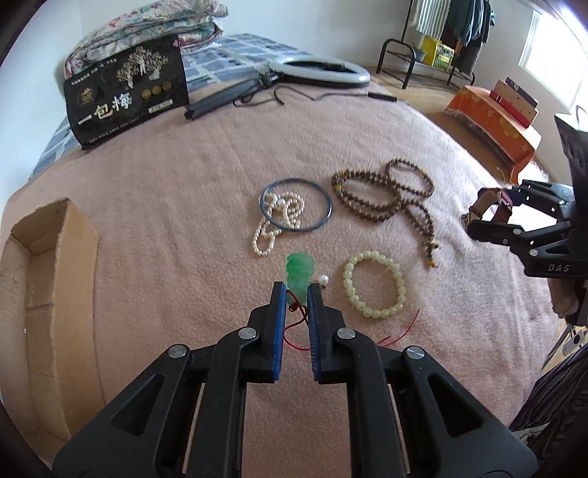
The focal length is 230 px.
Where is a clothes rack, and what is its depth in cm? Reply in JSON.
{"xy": [409, 57], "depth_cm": 125.6}
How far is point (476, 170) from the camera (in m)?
0.306
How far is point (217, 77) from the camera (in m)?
0.455
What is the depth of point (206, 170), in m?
0.245
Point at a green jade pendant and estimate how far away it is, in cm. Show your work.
Location: (298, 263)
Endpoints: (295, 295), (302, 252)
Span in pixels = sqrt((302 - 295)^2 + (295 - 252)^2) = 44 px
Physical span ≈ 2.6 cm
Distance from the camera = focal length * physical span / span in pixels = 230 * 2.6 / 44 = 13.6 cm
